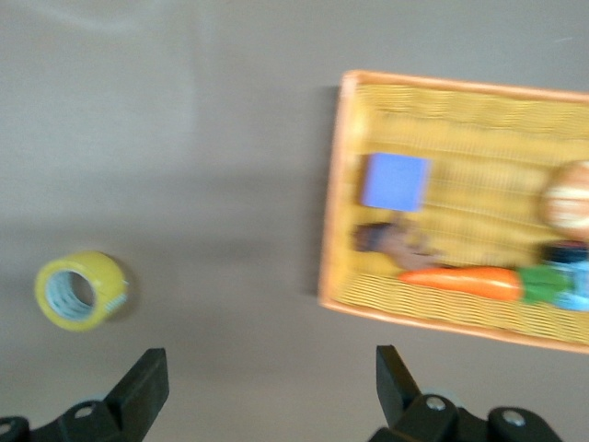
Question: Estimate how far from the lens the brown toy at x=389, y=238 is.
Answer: 45 cm

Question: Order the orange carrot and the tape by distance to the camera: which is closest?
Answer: the orange carrot

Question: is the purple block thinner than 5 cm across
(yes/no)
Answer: no

